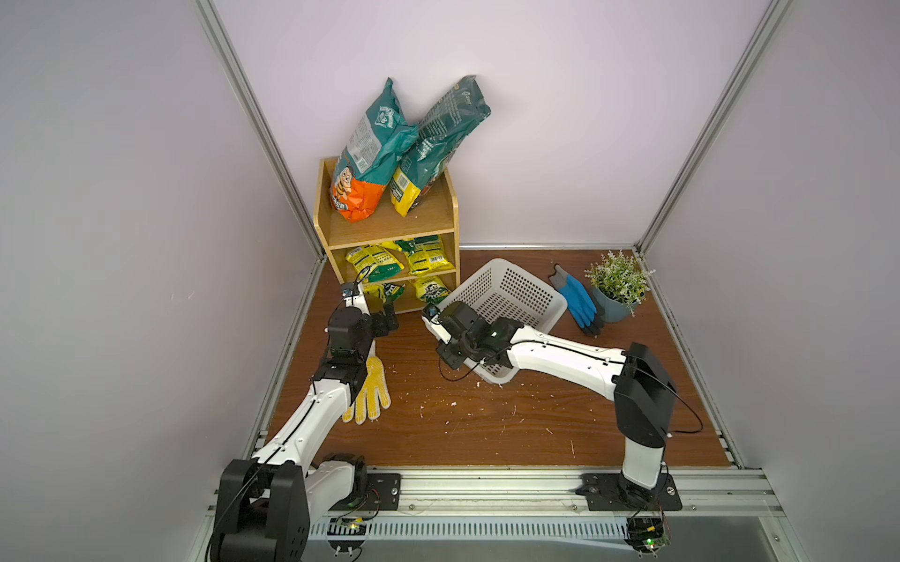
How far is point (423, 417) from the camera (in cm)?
85.8
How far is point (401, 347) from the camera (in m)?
0.986
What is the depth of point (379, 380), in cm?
91.9
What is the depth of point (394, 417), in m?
0.860
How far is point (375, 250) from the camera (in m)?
0.949
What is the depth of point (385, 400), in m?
0.880
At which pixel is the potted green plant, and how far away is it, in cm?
(619, 284), 91.4 cm
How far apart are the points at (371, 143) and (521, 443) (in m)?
0.779
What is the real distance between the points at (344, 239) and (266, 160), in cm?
39.9
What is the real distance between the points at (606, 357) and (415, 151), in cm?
57.9
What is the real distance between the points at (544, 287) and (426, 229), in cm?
39.7
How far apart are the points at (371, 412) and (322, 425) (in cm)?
36.1
